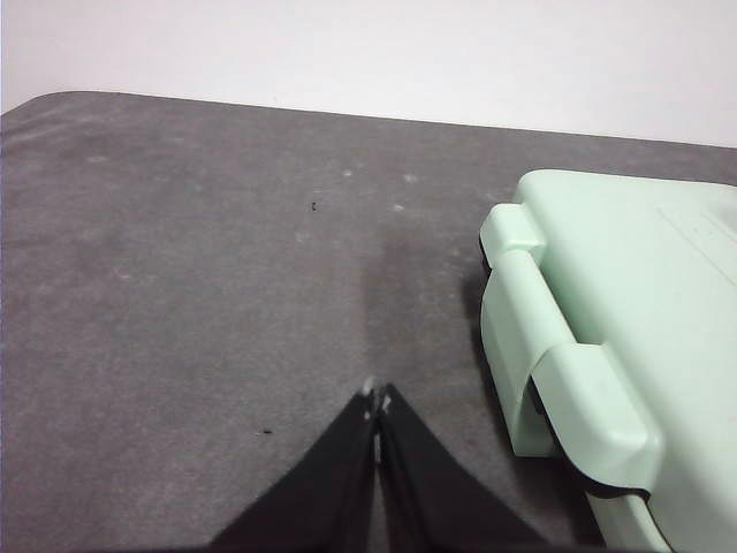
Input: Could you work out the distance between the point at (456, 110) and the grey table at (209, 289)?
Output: 47.2 cm
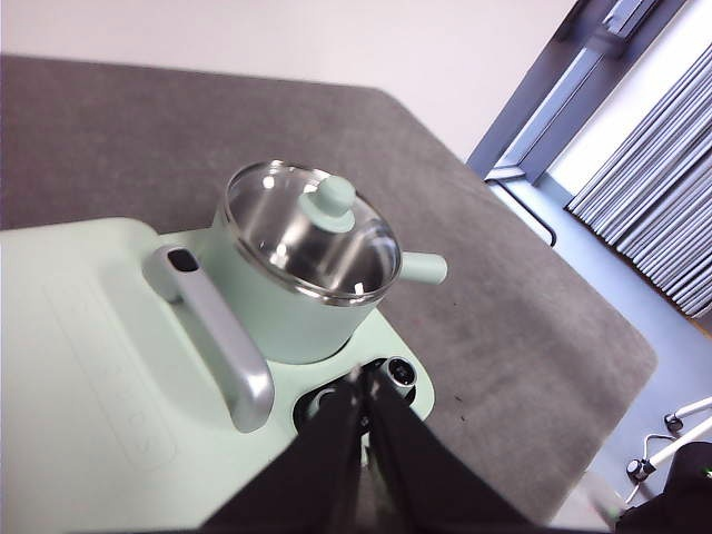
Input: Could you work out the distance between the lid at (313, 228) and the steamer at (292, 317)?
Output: 7.1 cm
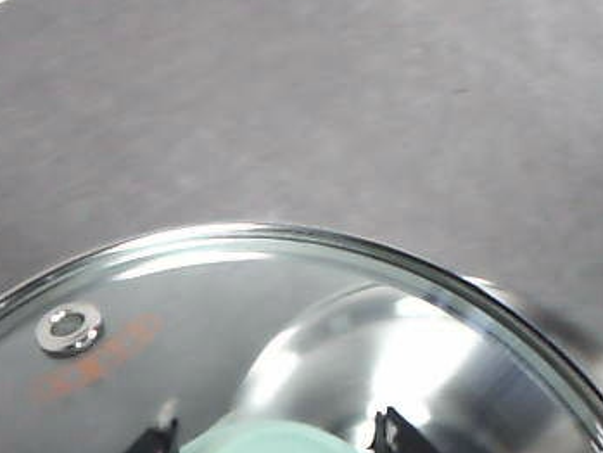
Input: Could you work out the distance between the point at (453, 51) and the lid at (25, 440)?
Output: 51.5 cm
